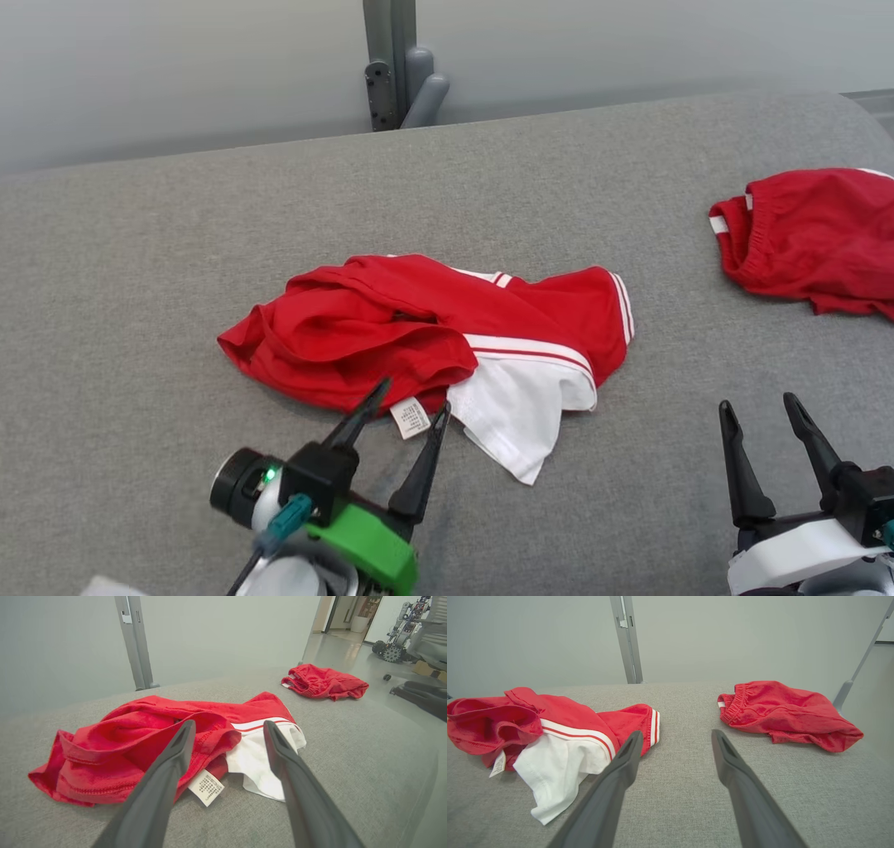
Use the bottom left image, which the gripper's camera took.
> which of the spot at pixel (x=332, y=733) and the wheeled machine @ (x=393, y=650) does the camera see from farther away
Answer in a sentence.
My answer is the wheeled machine @ (x=393, y=650).
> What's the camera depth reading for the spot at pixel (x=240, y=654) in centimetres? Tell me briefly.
84.6 cm or so.
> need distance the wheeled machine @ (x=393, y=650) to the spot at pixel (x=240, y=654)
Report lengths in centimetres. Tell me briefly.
268.9 cm
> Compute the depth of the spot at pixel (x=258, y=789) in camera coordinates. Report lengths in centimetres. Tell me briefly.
19.5 cm or so.
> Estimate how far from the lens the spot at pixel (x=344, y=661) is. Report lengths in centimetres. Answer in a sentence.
It's roughly 208.4 cm from the lens.
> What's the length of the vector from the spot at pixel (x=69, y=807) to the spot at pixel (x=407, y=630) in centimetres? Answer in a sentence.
That's roughly 353.9 cm.
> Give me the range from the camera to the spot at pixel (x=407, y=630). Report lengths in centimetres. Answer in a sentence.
I'd estimate 214.7 cm.
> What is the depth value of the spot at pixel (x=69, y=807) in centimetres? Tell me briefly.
Roughly 15.8 cm.
